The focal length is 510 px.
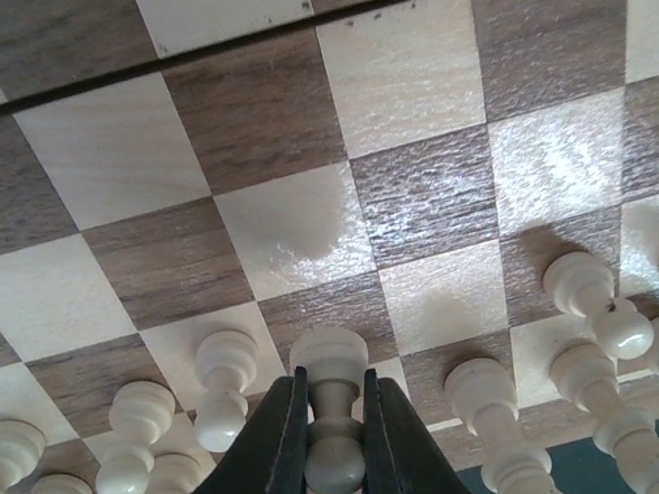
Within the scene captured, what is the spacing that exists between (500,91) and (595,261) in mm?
50

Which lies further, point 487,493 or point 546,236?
point 487,493

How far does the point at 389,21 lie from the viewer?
0.314 feet

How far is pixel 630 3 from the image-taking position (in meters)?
0.098

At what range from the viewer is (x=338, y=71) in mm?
100

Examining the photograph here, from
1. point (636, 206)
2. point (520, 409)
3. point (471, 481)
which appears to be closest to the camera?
point (636, 206)

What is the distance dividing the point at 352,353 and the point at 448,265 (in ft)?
0.136

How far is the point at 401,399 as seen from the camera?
80 millimetres

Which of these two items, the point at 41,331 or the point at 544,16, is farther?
the point at 41,331

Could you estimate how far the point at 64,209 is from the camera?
11.0 cm

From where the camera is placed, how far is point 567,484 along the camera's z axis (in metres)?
0.217

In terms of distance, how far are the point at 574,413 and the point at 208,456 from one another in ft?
0.369

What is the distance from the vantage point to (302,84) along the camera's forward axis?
0.330 feet

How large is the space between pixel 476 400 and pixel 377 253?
49 mm

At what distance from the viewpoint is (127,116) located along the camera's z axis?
101mm

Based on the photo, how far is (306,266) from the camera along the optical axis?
0.402 feet

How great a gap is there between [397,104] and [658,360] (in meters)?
0.101

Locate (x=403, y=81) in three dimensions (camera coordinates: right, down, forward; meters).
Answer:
(0.015, -0.033, 0.102)

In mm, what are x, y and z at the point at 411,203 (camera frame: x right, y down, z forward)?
(19, -10, 116)

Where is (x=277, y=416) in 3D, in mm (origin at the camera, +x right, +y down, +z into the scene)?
(-7, 24, 74)

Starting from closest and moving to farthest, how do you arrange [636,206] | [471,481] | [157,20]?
1. [157,20]
2. [636,206]
3. [471,481]

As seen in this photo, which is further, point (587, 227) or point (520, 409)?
point (520, 409)
